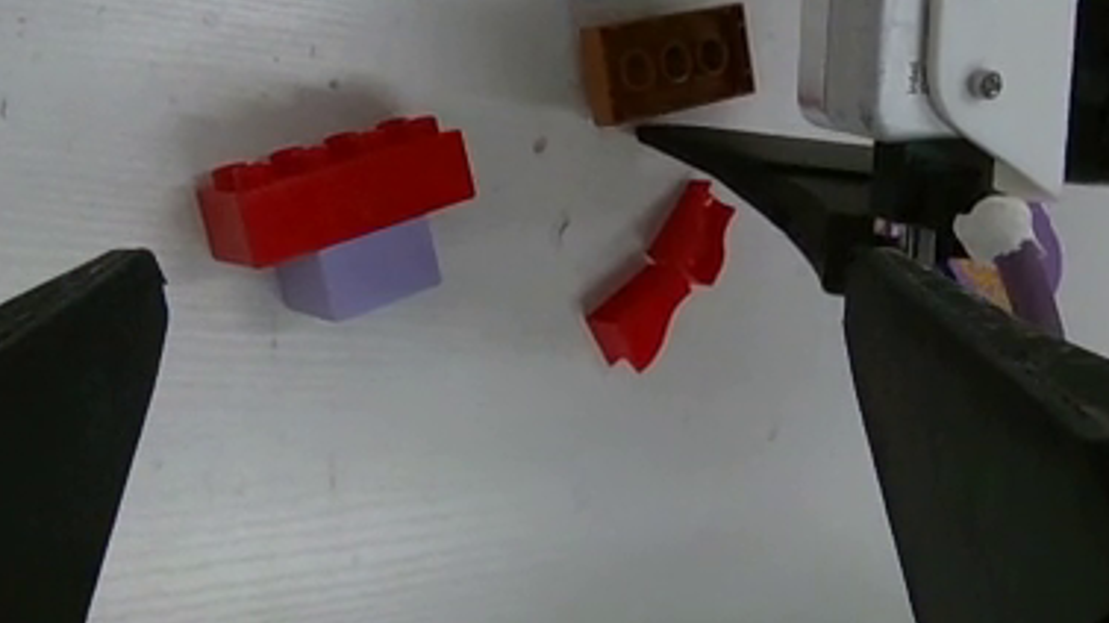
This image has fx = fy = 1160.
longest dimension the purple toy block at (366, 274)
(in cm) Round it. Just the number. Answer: 4
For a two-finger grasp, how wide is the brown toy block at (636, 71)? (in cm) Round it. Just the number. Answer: 3
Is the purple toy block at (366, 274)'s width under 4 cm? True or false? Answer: True.
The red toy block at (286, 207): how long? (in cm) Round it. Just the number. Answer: 7
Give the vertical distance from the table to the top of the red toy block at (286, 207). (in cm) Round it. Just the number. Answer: 3
